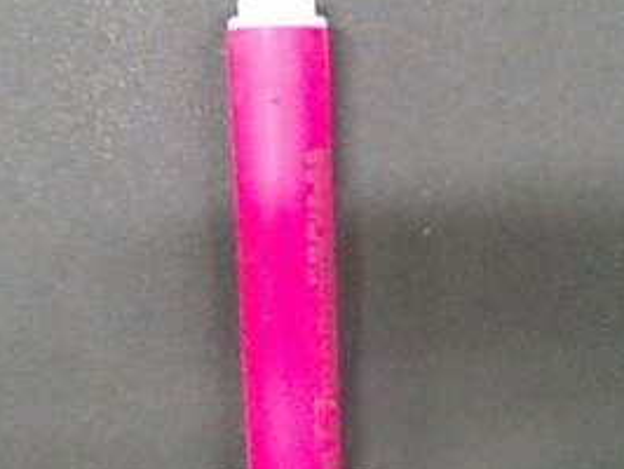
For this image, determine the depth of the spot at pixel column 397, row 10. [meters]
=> 0.145 m.
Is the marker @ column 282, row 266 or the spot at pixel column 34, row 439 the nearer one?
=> The marker @ column 282, row 266.
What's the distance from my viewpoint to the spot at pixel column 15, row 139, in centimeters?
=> 14.9 cm.
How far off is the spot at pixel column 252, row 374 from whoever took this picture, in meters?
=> 0.141 m.
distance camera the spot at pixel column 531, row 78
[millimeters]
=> 145 mm.
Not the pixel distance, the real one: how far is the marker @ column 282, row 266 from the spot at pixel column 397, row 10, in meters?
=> 0.045 m.
